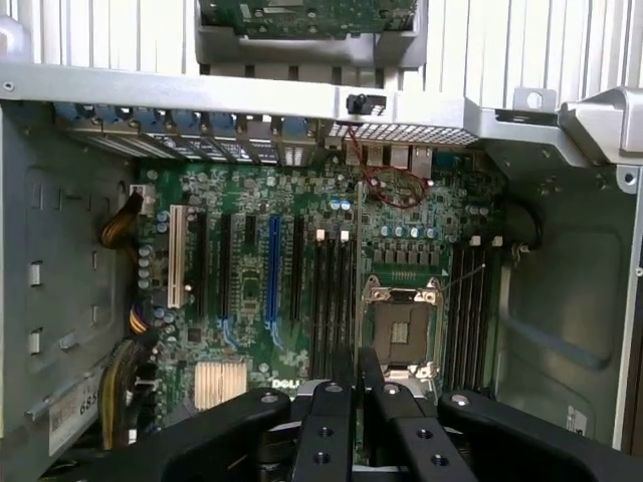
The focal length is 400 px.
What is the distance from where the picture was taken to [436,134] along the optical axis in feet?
0.810

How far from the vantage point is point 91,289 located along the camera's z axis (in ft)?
0.918

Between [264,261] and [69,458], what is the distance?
194 mm

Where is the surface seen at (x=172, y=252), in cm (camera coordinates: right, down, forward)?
(-12.4, 0.6, 33.0)

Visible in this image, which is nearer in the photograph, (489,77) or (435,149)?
(435,149)

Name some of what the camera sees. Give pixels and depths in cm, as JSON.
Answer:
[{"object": "motherboard", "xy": [251, 282], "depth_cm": 34.7}]

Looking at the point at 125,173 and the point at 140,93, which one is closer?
the point at 140,93

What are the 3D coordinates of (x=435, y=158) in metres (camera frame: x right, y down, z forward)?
(0.101, -0.077, 0.347)

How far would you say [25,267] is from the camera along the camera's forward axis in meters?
0.207

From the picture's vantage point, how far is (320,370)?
355 millimetres

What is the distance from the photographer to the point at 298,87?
19.2cm

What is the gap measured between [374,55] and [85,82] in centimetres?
25.2

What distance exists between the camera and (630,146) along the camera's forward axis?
20.7 cm

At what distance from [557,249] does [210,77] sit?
26.5 cm

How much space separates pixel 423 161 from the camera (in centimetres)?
32.1

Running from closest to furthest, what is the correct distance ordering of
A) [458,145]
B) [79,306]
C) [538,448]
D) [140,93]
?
[538,448], [140,93], [79,306], [458,145]

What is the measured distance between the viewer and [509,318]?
0.355 metres
